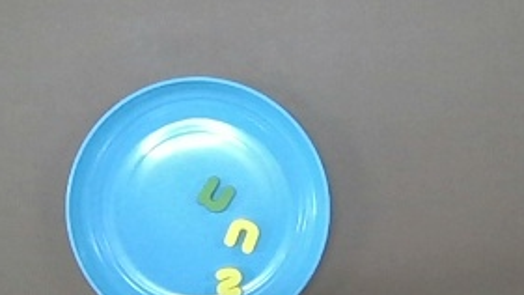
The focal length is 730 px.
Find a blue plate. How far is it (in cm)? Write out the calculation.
Pixel: (196, 196)
Endpoints: (66, 208), (329, 208)
Size in pixels = 329 - 66 = 263 px
Physical size: about 19.8 cm
Distance from the camera = focal length * physical size / size in pixels = 730 * 19.8 / 263 = 55.0 cm
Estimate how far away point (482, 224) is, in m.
0.565
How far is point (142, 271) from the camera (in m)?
0.562
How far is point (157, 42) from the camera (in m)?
0.561
